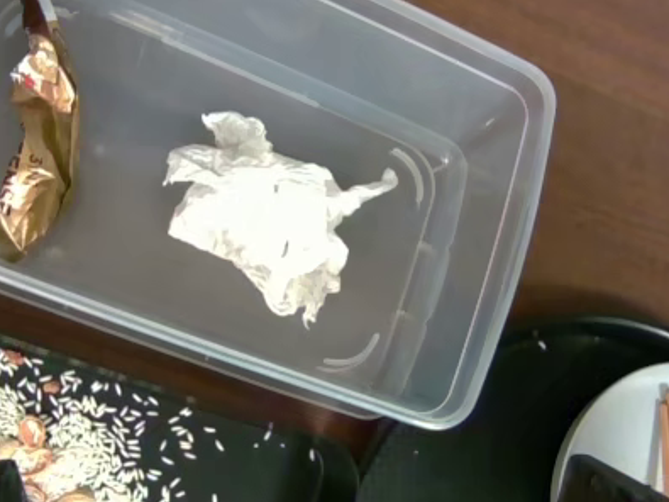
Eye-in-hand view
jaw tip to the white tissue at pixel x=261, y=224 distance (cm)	22
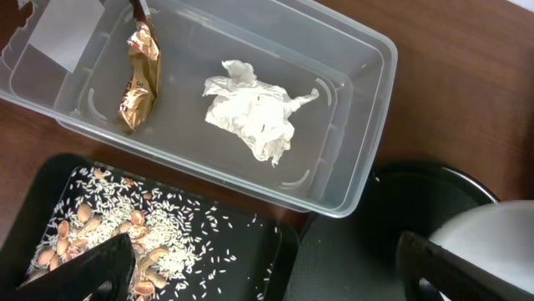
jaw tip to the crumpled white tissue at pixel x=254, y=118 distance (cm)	21
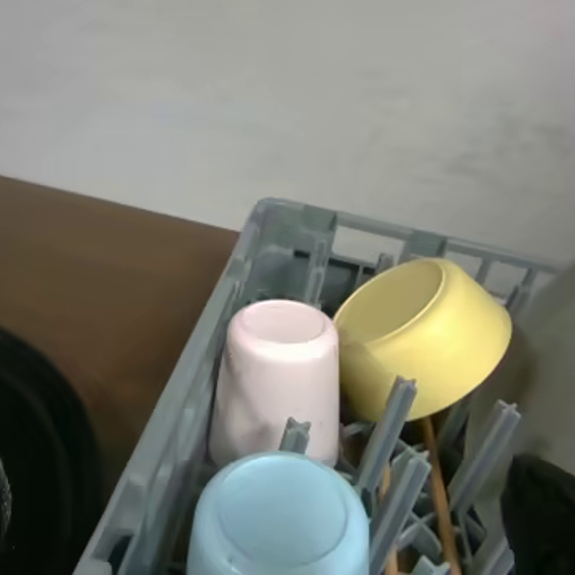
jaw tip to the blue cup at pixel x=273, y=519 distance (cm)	8
